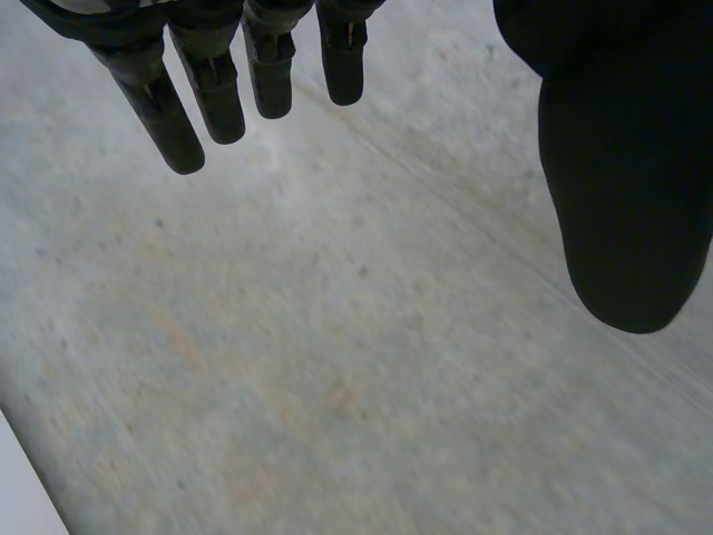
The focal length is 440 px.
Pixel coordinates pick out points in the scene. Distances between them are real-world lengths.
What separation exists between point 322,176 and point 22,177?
474mm

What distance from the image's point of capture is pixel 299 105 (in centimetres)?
59.1

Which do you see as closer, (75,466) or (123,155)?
(75,466)

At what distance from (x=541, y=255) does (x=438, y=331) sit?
13.9 centimetres

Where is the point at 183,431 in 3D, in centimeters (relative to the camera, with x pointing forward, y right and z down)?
(49.7, -19.9, 18.4)

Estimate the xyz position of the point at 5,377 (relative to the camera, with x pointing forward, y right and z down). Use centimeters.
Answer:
(56.5, -46.0, 13.8)

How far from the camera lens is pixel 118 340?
54.6cm

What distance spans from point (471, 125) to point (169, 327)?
0.446 metres

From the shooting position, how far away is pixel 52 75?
0.703m

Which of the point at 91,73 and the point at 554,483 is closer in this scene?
the point at 554,483

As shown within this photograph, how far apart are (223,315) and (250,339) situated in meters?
0.047

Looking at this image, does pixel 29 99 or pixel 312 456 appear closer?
pixel 312 456

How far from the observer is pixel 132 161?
2.042 ft

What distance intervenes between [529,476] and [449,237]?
25.6 centimetres

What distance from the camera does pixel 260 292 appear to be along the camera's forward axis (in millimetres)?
526

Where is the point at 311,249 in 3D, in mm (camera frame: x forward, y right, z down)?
(529, -56, -27)

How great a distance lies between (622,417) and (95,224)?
0.678 meters

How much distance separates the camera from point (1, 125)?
0.695 meters

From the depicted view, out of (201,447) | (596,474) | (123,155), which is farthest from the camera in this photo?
(123,155)

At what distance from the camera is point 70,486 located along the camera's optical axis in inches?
19.92

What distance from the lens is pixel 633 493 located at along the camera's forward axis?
396 millimetres

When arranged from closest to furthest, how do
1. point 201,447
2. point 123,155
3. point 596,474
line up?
point 596,474
point 201,447
point 123,155

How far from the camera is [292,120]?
0.587 m
